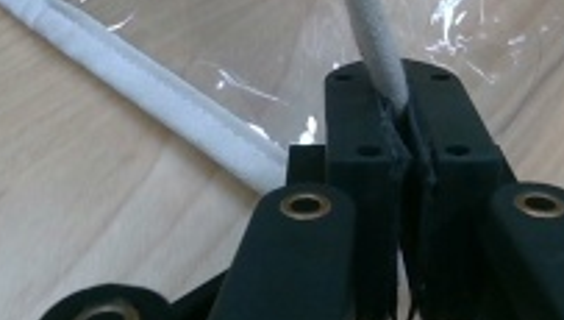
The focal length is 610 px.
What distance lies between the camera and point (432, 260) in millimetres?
86

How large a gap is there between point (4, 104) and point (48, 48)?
18 mm

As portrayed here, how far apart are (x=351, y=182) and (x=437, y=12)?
9.3 centimetres

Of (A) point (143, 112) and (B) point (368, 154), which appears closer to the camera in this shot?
(B) point (368, 154)

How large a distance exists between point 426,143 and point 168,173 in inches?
2.82

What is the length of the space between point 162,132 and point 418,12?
7.5 centimetres

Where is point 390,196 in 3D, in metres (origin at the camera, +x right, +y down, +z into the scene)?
(0.016, 0.005, 0.085)

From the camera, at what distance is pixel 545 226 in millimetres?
70

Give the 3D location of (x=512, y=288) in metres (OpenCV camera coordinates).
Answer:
(0.027, 0.015, 0.068)

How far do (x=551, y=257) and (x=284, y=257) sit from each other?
0.098 feet

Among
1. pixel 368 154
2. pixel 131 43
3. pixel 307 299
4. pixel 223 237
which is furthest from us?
pixel 131 43

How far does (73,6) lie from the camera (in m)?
0.168

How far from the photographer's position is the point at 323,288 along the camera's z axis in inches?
2.51

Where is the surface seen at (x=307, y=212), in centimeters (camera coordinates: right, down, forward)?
(0.3, 0.7, 7.8)

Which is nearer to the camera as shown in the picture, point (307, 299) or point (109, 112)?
point (307, 299)

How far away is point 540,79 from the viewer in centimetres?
15.0

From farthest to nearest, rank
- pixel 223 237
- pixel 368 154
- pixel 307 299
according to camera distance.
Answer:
pixel 223 237
pixel 368 154
pixel 307 299

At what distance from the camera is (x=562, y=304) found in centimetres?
5.8

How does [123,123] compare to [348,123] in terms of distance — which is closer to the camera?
[348,123]

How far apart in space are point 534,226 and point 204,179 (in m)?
0.086

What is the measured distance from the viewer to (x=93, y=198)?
14.1 centimetres

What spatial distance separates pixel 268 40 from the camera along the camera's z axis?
0.161 meters

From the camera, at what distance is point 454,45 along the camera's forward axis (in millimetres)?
156
